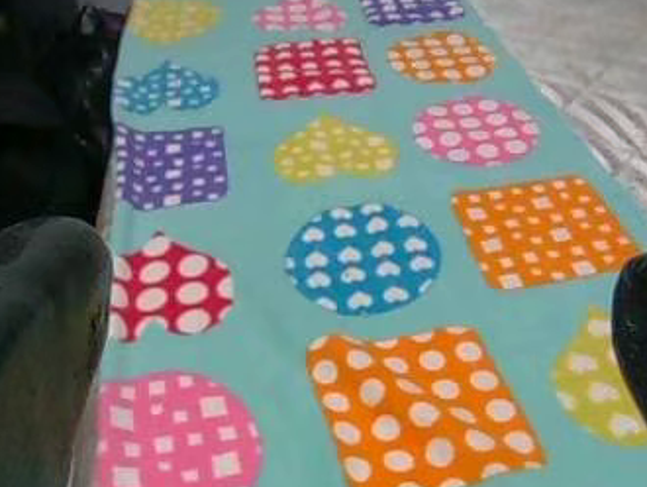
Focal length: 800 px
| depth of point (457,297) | 630 mm |
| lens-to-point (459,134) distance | 817 mm |
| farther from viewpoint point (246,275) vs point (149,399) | Point (246,275) |
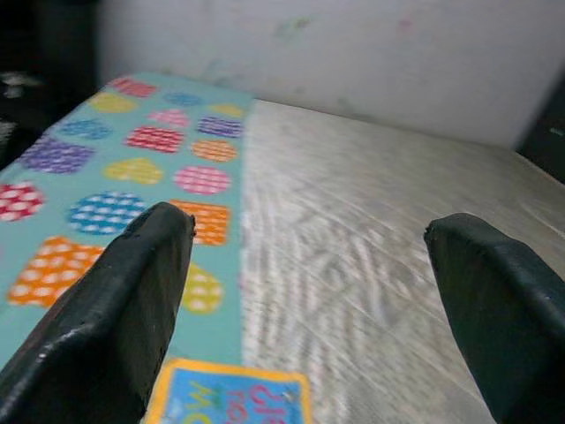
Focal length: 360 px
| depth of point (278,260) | 671 mm |
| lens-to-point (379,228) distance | 839 mm |
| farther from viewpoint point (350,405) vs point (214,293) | Point (214,293) |
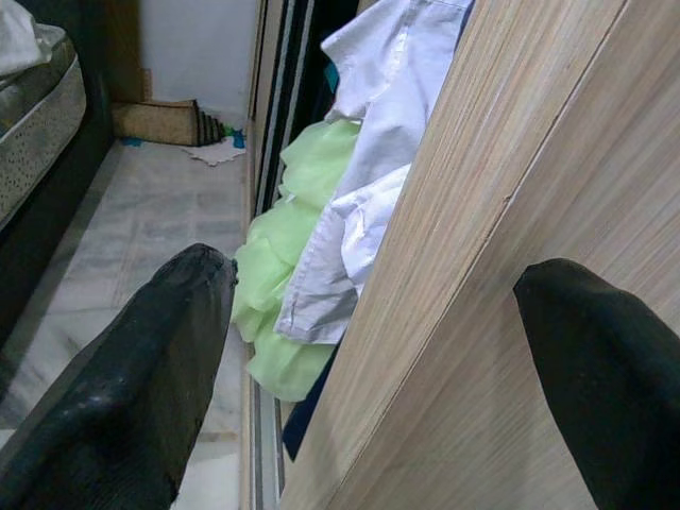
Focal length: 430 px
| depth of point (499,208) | 86 mm |
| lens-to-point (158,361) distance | 60 mm |
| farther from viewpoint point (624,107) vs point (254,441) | Point (254,441) |
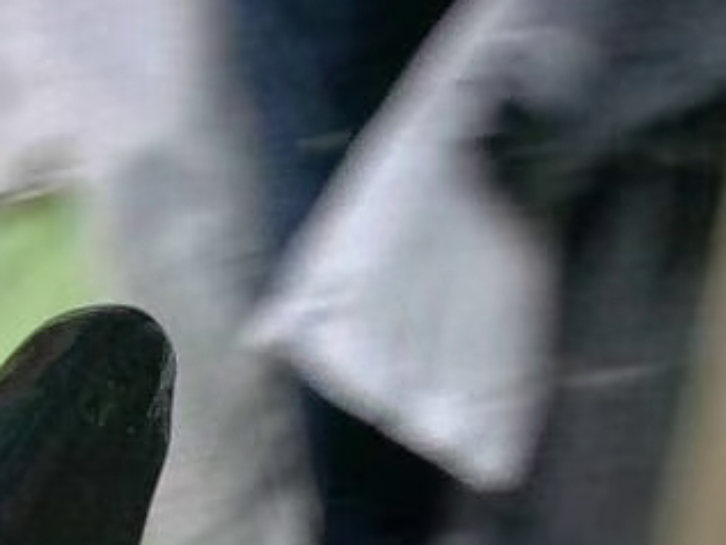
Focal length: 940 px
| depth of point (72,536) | 75 mm |
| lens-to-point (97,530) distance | 81 mm |
